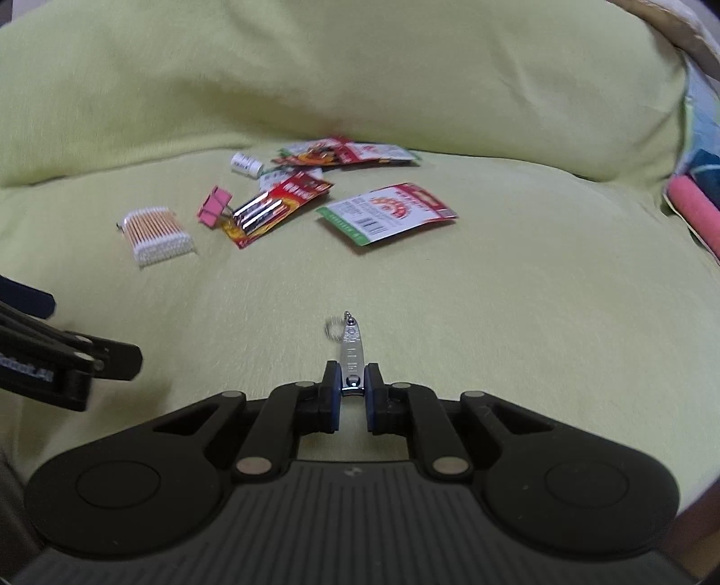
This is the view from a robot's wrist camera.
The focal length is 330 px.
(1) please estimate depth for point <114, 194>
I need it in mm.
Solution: 363
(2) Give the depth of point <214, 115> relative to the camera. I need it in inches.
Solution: 16.5
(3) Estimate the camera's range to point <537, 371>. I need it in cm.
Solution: 16.4
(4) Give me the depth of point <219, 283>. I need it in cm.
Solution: 22.9
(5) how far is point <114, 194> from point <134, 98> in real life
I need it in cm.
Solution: 16.4
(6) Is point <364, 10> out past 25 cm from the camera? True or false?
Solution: True.
